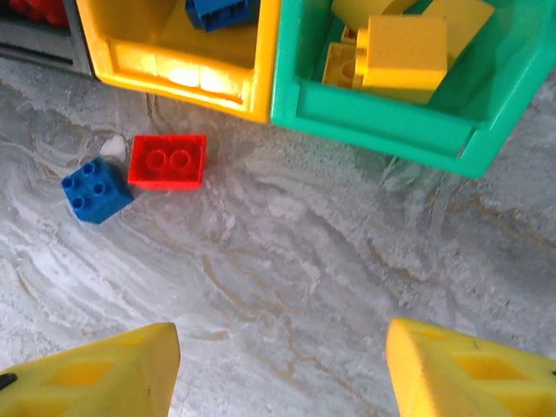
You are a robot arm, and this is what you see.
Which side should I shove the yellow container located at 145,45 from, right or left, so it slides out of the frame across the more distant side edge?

Left

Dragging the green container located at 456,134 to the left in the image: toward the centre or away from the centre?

Toward the centre

